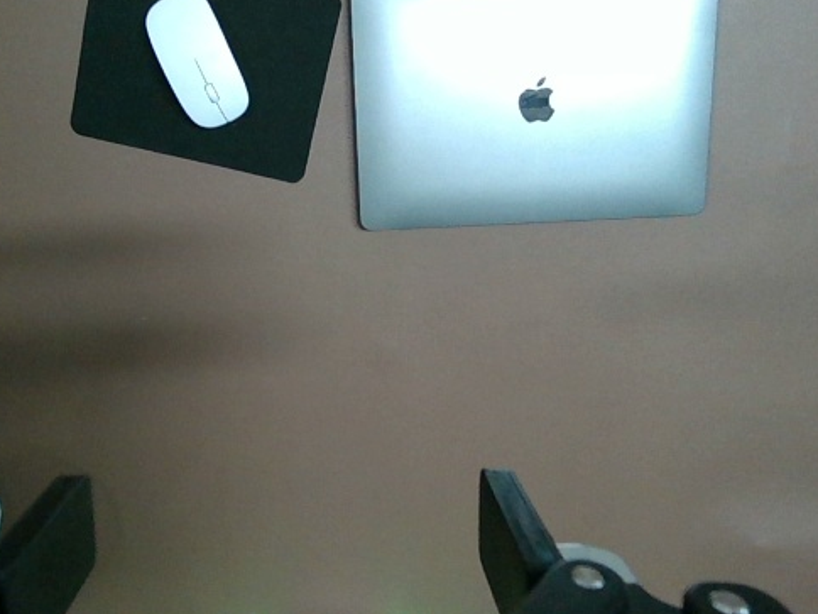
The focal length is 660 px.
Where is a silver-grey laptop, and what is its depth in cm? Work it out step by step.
Location: (526, 95)
Edge pixels: (355, 103), (711, 87)
Size in pixels = √((711 − 355)² + (103 − 87)²) = 356 px
Physical size ≈ 30.3 cm
Depth = focal length × physical size / size in pixels = 660 × 30.3 / 356 = 56.2 cm
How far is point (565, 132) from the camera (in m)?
0.559
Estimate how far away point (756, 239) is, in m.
0.583
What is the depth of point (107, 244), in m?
0.585
